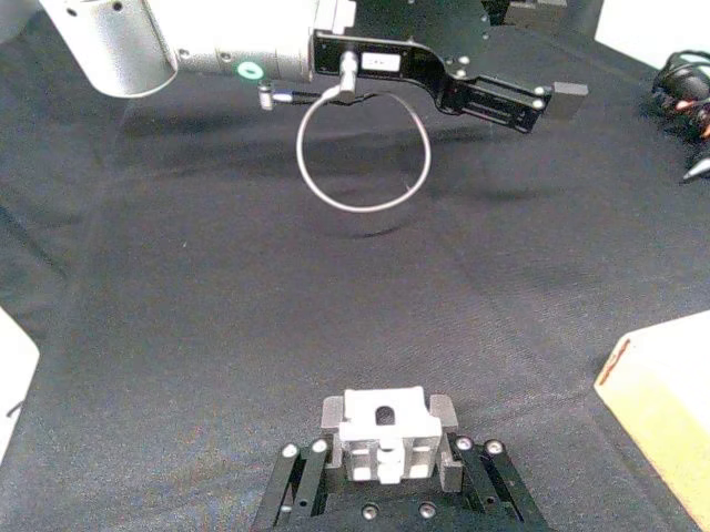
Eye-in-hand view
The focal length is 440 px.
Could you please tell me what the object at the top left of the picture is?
It is part of a silver and white robot arm.

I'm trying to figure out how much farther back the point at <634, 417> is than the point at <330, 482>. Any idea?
52 millimetres

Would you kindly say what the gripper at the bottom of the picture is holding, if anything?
It is holding a small, pale grey, block-like part with a hole in it.

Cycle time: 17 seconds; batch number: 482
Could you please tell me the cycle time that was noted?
17 seconds

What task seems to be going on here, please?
Robotic handling of a small part

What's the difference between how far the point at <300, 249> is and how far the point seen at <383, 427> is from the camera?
143 millimetres

